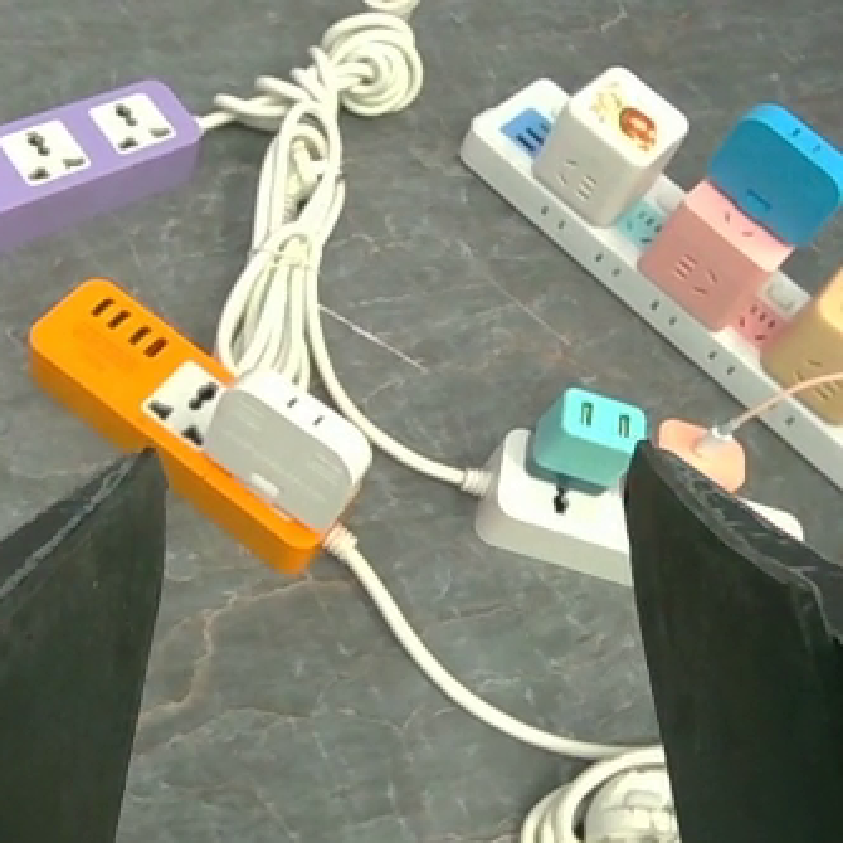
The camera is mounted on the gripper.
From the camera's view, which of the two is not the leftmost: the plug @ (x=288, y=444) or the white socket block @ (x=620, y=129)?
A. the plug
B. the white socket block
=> B.
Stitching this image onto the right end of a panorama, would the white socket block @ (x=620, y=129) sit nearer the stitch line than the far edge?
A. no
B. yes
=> A.
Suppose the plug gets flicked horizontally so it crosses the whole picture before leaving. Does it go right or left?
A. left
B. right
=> B.
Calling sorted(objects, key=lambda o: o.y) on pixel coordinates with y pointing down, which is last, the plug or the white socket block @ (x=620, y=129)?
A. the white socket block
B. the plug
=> B.
